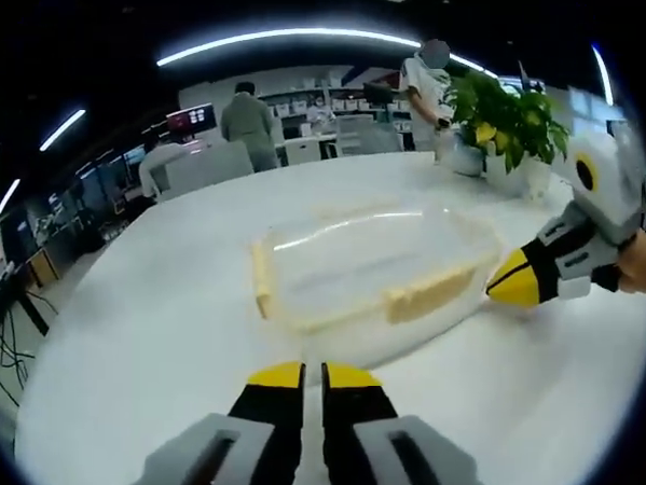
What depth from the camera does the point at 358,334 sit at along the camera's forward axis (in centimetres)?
11.7

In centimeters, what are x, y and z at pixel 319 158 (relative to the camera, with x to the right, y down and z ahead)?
(-3.6, -106.6, 277.4)

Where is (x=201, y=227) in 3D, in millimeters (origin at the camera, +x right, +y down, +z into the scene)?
(-248, -33, 418)

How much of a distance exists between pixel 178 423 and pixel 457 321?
0.236 metres

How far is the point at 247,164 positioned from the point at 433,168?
0.915 m

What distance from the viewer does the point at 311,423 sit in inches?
4.30

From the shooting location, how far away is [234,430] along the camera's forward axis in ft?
0.150

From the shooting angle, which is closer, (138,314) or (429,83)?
(138,314)

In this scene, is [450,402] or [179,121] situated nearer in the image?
[450,402]

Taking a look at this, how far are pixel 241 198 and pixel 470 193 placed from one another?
0.564 metres

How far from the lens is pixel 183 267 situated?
0.953ft

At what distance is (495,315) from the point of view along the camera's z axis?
15.8 cm

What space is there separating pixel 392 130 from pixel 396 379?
8.887 feet

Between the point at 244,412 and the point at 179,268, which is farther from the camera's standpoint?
the point at 179,268

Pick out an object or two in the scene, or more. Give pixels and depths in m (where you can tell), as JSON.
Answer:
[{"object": "white table", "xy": [134, 334], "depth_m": 0.175}, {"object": "potted green plant", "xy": [506, 118]}, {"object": "clear plastic food container", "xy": [371, 259]}]

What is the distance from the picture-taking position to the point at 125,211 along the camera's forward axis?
319.2 cm

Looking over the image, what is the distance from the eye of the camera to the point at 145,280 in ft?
0.890

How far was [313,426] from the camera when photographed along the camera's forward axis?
0.107 meters
